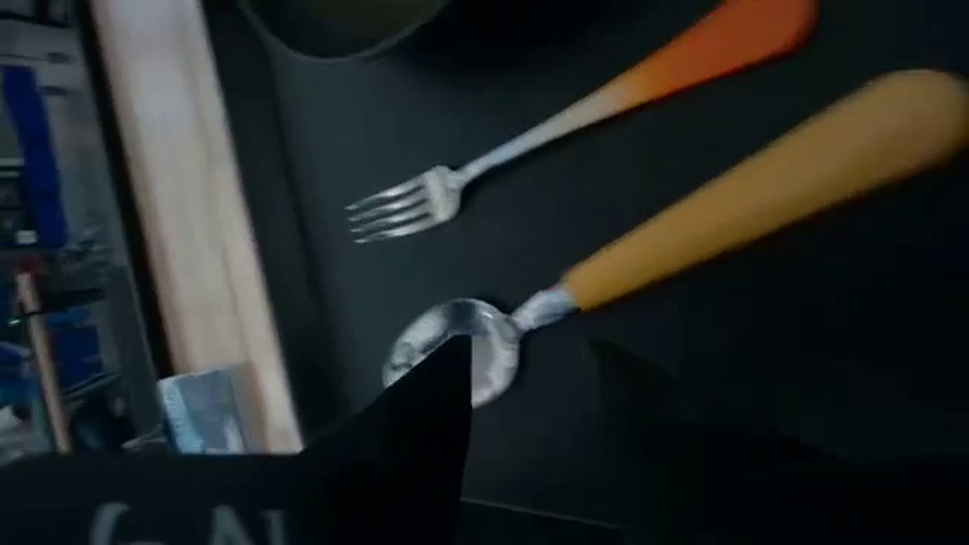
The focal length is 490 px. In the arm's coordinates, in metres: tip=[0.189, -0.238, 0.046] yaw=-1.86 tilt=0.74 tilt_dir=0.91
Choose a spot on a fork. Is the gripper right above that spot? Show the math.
Fork: at (751, 31)
Where the gripper would land: (661, 316)
Gap right in the image ≈ 0.026 m
Gap up in the image ≈ 0.084 m
Image right, in the arm's axes = (cos(yaw), sin(yaw)) = (cos(-1.86), sin(-1.86)) = (-0.285, -0.958)
Image up, in the arm's axes = (-sin(yaw), cos(yaw)) = (0.958, -0.285)
Move = gap right * image right + gap up * image up = 0.026 * (-0.285, -0.958) + 0.084 * (0.958, -0.285) = (0.073, -0.049) m
Target = tip + move = (0.189, -0.238) + (0.073, -0.049) = (0.262, -0.287) m
Distance to move = sqrt(0.073^2 + (-0.049)^2) = 0.088 m
Lined up (within 0.02 m)? 0.088 >= 0.02, so no
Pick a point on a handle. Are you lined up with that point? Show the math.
Handle: at (894, 129)
Where the gripper would land: (661, 316)
Gap right in the image ≈ 0.058 m
Gap up in the image ≈ 0.053 m
Image right, in the arm's axes = (cos(yaw), sin(yaw)) = (cos(-1.86), sin(-1.86)) = (-0.285, -0.958)
Image up, in the arm's axes = (-sin(yaw), cos(yaw)) = (0.958, -0.285)
Move = gap right * image right + gap up * image up = 0.058 * (-0.285, -0.958) + 0.053 * (0.958, -0.285) = (0.034, -0.071) m
Target = tip + move = (0.189, -0.238) + (0.034, -0.071) = (0.223, -0.309) m
Distance to move = sqrt(0.034^2 + (-0.071)^2) = 0.079 m
Lined up (within 0.02 m)? 0.079 >= 0.02, so no
